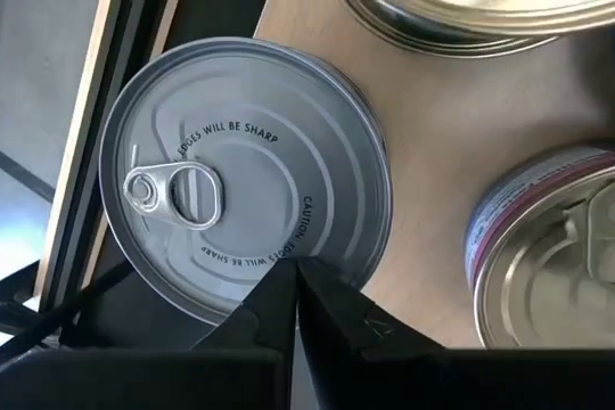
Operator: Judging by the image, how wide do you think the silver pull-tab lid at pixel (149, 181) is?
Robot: Approximately 1.9cm.
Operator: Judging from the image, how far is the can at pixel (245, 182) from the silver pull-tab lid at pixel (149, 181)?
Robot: Approximately 3.0cm.
